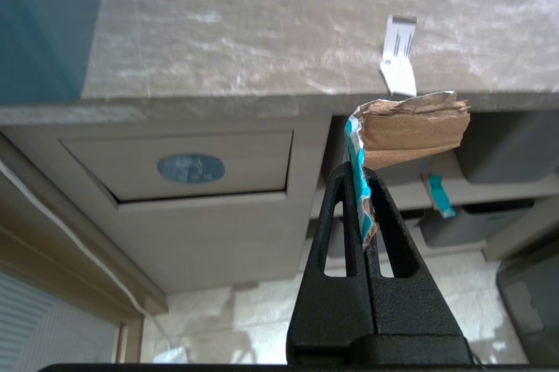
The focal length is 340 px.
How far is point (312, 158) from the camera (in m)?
0.571
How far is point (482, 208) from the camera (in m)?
1.040
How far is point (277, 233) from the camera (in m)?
0.807
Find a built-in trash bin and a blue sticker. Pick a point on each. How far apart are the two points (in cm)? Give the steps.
Built-in trash bin: at (480, 220), depth ≈ 103.7 cm
Blue sticker: at (186, 168), depth ≈ 54.8 cm
Offset in the image plane ≈ 71.4 cm
Depth offset = 103.7 - 54.8 = 48.9 cm
Straight-line distance = √(offset in the image plane² + depth offset²) = √(71.4² + 48.9²) = 86.5 cm
